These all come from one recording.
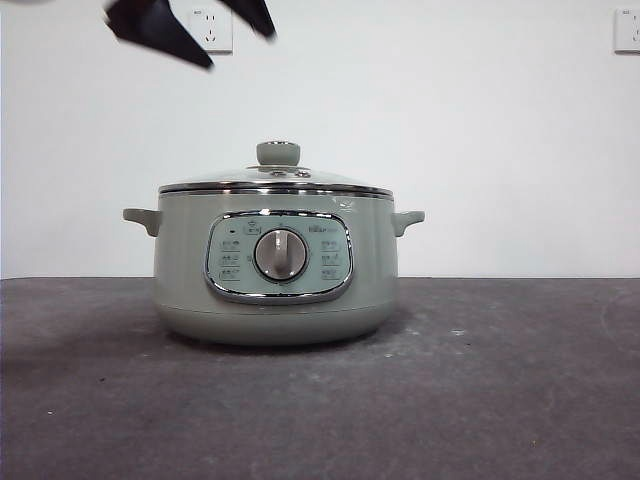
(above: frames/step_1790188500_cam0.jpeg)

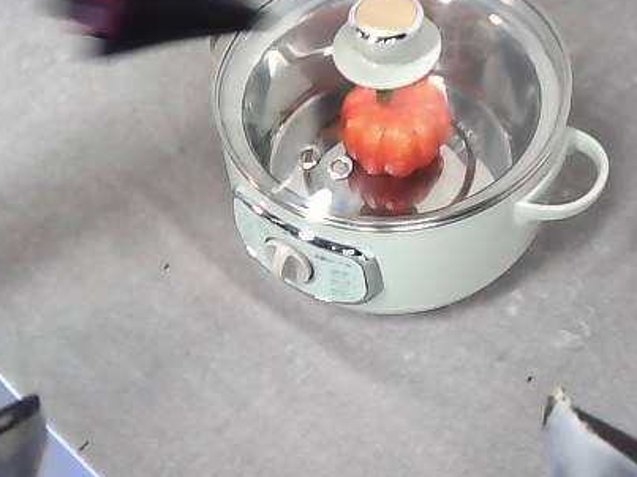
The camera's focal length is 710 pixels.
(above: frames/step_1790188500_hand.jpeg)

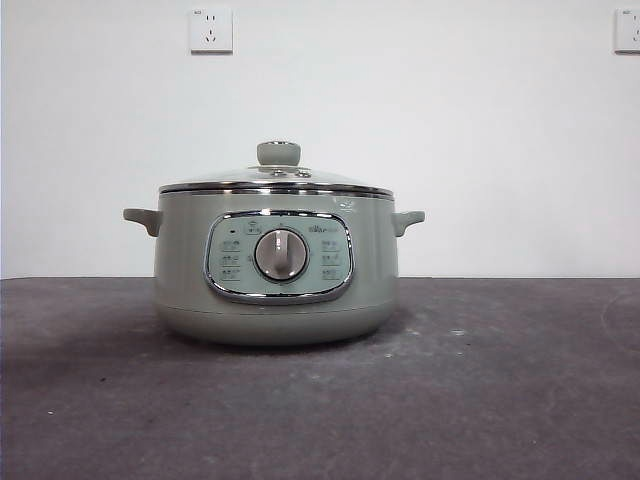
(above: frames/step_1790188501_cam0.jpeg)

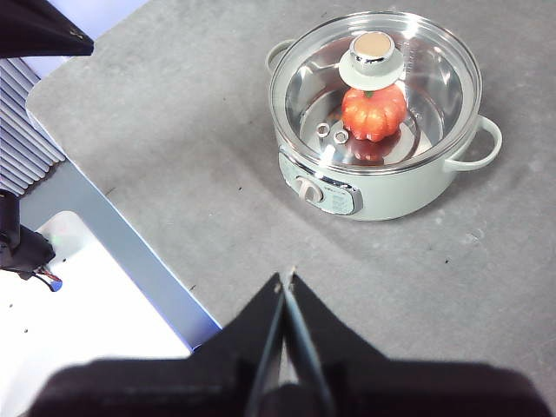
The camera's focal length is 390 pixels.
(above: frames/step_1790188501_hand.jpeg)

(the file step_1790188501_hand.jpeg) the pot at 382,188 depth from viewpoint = 17in
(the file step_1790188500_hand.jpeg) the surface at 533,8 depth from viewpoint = 20in
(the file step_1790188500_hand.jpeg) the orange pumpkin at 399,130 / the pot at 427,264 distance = 4in
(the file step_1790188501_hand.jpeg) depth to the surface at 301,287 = 5in
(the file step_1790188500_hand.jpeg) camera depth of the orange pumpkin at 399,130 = 20in
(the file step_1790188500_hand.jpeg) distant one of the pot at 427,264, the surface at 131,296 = the surface at 131,296
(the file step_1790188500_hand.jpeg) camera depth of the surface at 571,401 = 20in
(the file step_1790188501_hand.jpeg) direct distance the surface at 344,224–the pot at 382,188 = 5in
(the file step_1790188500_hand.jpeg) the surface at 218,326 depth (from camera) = 22in
